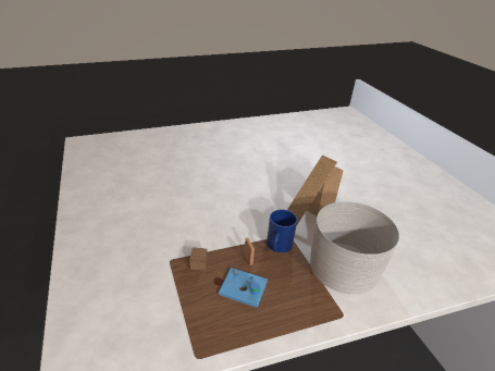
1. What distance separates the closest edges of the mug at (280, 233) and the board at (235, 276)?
around 0.08 m
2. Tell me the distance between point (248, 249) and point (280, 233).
around 0.09 m
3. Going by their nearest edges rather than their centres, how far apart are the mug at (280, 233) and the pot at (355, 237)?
around 0.05 m
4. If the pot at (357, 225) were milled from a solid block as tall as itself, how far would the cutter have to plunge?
around 0.14 m
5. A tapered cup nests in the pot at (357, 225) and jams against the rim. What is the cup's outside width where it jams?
around 0.18 m
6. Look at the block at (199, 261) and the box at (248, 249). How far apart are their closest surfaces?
around 0.10 m
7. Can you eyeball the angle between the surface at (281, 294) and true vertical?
around 90 degrees
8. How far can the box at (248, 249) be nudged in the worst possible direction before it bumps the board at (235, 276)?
around 0.03 m
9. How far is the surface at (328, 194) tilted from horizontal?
around 89 degrees
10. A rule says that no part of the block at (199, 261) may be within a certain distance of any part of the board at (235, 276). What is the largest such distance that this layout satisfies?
around 0.06 m
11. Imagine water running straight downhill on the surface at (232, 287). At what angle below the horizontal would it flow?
around 0 degrees
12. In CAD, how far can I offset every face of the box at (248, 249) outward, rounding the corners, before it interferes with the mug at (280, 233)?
around 0.05 m
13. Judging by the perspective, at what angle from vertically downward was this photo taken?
around 55 degrees
